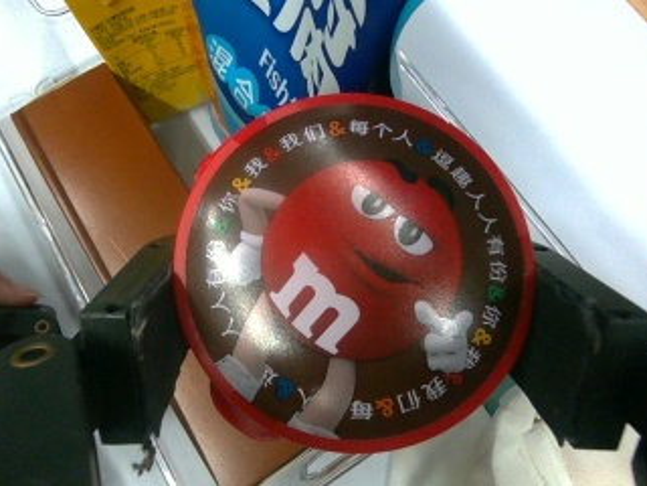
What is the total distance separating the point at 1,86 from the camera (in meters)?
0.25

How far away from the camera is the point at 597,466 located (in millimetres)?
164

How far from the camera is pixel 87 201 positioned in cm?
17.6

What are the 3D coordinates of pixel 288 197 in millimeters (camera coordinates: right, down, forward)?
(-7, -8, 82)

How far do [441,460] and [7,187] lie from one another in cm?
27.1

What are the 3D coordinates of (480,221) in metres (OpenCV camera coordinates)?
(0.029, -0.004, 0.082)

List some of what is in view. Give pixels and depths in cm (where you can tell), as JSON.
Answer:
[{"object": "round red candy tub", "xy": [354, 268], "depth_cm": 8.1}, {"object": "clear tray", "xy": [1, 130]}]

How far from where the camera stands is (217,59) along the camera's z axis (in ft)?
0.48

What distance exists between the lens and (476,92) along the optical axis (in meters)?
0.27

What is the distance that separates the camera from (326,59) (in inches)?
4.08

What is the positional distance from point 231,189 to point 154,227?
108 millimetres

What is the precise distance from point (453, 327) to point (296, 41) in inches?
3.17

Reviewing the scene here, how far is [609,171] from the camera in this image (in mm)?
257

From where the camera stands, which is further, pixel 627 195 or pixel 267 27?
pixel 627 195

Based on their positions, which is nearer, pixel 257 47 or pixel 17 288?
pixel 257 47

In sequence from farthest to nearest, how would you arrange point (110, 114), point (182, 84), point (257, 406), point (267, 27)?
1. point (182, 84)
2. point (110, 114)
3. point (267, 27)
4. point (257, 406)

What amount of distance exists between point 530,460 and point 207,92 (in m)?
0.23

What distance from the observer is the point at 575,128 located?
0.26 m
